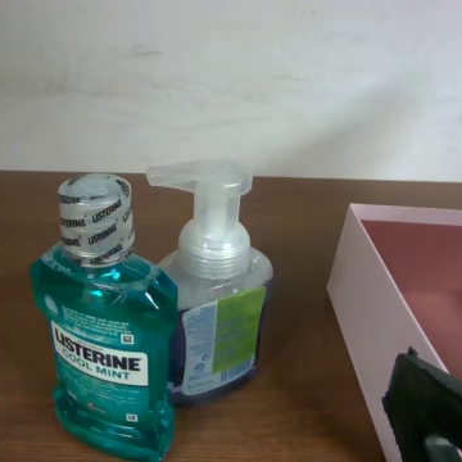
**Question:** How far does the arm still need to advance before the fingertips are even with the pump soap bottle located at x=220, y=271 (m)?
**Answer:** 0.13 m

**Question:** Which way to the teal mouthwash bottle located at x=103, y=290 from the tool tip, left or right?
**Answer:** Left

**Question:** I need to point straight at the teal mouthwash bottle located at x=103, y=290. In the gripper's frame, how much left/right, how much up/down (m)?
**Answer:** 0.04 m to the left, then 0.03 m down

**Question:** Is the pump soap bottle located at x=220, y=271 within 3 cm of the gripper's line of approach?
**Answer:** No

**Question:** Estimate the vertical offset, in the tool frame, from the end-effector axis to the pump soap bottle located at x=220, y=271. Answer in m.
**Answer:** 0.05 m down

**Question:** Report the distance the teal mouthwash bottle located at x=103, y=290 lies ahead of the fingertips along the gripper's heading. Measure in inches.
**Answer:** 3 in

